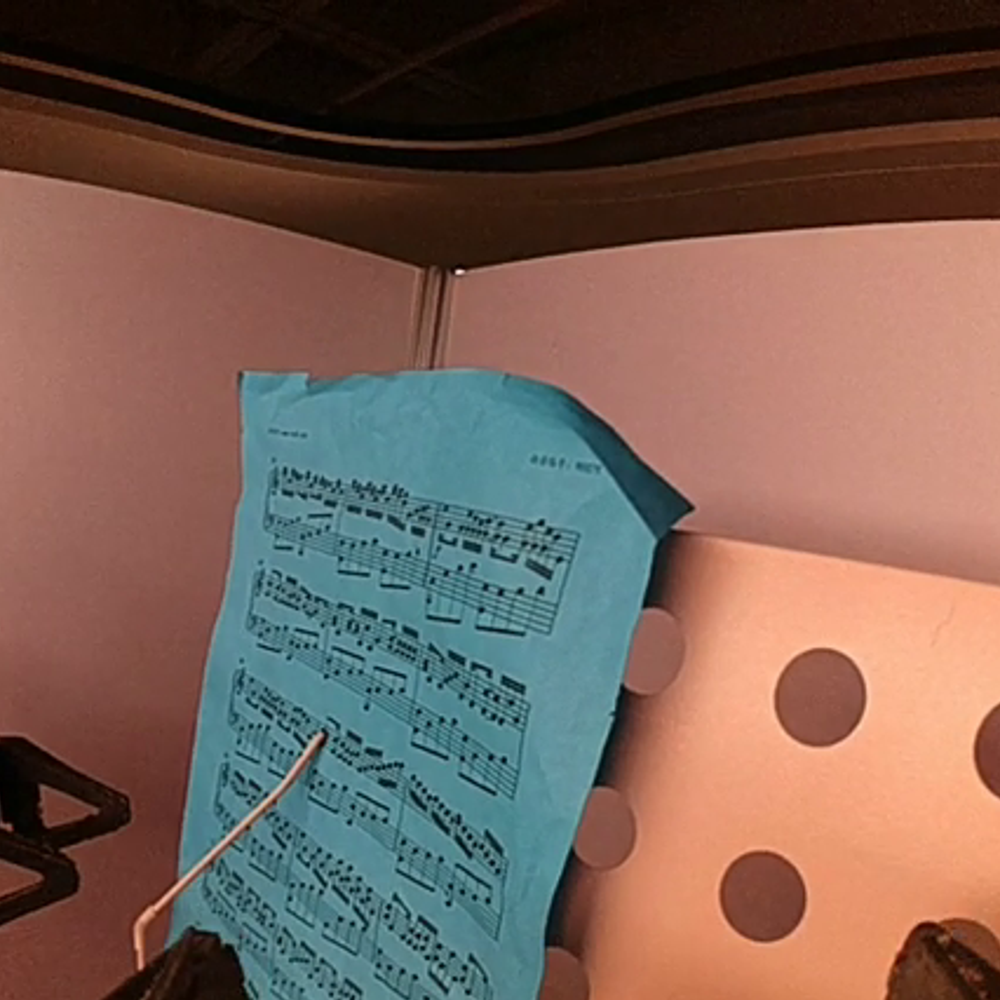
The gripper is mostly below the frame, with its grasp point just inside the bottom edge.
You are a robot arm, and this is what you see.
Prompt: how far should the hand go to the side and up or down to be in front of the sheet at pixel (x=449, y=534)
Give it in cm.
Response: left by 2.9 centimetres and up by 0.8 centimetres

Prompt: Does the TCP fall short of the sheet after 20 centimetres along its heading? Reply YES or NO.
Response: NO

